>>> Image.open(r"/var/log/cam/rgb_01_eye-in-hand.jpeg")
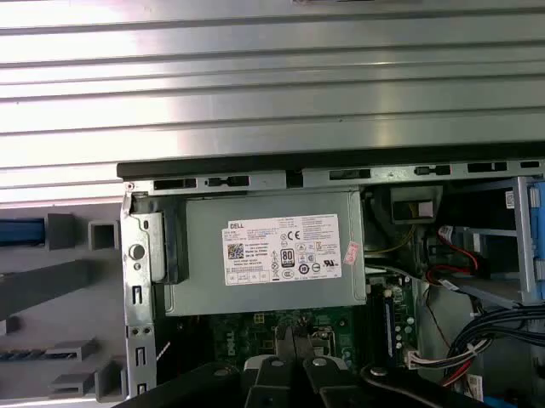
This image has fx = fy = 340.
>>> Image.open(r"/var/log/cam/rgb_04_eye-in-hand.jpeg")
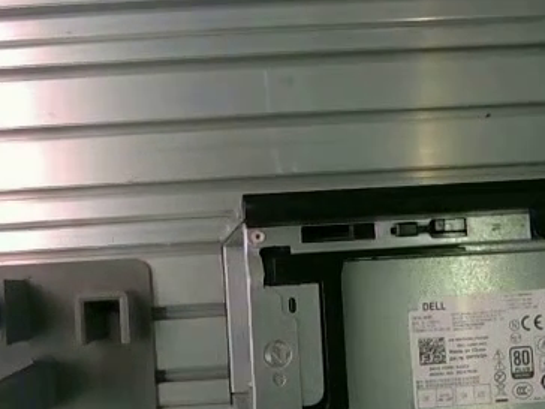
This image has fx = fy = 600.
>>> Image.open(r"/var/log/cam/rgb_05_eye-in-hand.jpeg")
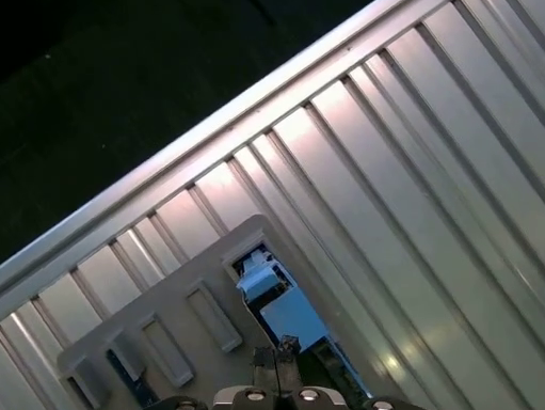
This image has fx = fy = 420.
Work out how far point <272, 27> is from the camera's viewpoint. Roughly 116.6 cm from the viewpoint.
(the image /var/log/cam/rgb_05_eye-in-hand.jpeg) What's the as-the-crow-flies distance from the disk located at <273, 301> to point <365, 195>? The distance is about 18.8 cm.
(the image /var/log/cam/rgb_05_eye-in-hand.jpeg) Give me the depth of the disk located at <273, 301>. 19.5 cm from the camera.
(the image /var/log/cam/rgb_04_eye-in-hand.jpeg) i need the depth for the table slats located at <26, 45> Maybe 37.7 cm.
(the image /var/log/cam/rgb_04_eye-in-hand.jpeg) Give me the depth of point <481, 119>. The depth is 41.0 cm.
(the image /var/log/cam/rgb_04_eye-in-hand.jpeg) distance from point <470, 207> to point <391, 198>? My estimate is 2.9 cm.
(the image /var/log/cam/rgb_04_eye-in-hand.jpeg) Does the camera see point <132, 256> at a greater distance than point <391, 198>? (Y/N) Y.
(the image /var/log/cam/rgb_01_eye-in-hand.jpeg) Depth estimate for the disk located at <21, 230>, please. The disk located at <21, 230> sits about 30.5 cm away.
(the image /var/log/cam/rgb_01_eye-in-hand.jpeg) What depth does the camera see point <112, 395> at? Somewhere near 33.2 cm.
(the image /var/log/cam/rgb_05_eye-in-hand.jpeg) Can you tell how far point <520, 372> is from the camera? 36.6 cm, roughly.
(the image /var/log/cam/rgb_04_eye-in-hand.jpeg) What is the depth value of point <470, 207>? It's about 22.3 cm away.
